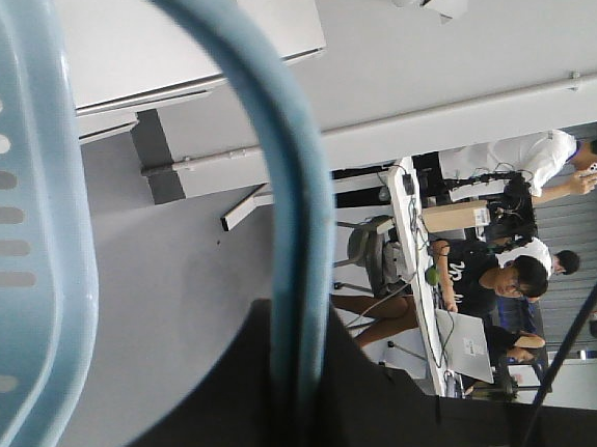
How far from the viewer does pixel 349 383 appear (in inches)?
3.10

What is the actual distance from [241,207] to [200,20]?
83.93 inches

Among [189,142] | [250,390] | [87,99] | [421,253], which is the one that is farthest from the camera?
[421,253]

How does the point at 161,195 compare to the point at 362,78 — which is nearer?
the point at 362,78

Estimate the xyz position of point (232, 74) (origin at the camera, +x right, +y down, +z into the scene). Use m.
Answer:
(-0.010, -0.023, 0.079)

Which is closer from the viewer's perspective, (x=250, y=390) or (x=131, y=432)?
(x=250, y=390)

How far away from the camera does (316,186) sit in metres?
0.08

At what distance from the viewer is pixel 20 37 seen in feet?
0.69

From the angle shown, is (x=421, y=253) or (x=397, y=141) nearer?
(x=397, y=141)

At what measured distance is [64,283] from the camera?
0.26 meters

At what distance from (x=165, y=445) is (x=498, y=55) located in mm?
1334

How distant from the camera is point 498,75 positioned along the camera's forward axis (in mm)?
1243

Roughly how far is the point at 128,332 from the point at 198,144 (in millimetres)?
585

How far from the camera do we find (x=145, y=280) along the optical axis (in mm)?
1574

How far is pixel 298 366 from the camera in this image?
0.292 feet

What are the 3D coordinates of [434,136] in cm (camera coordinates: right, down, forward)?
(35.6, -22.8, 133.4)

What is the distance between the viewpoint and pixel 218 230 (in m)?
2.02

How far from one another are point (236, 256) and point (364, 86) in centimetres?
104.9

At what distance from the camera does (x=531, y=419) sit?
1.483 ft

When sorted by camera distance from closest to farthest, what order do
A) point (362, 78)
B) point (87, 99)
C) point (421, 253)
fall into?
point (87, 99), point (362, 78), point (421, 253)

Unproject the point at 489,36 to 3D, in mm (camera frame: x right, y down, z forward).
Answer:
(454, -445, 1212)

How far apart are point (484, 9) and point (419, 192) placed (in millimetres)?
1205

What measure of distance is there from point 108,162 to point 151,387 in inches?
26.81
